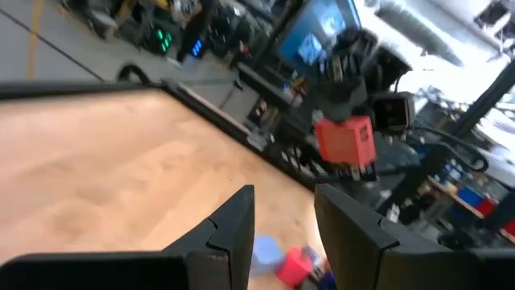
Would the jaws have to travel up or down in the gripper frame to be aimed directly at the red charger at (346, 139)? down
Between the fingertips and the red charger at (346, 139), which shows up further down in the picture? the fingertips
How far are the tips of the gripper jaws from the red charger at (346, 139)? 0.196 m
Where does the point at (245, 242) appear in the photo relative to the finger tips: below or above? below
